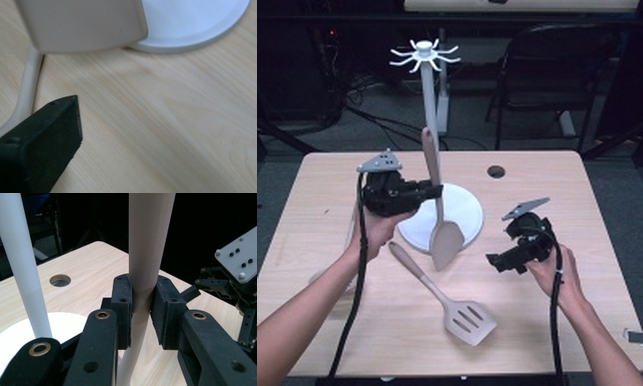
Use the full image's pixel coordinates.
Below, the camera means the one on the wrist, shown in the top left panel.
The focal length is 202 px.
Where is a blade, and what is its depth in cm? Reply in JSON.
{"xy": [78, 16], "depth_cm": 17.5}
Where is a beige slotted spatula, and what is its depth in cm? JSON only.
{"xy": [28, 90], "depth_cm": 19.8}
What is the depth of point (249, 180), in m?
0.175
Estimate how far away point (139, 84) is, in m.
0.205
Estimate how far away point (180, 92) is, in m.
0.203
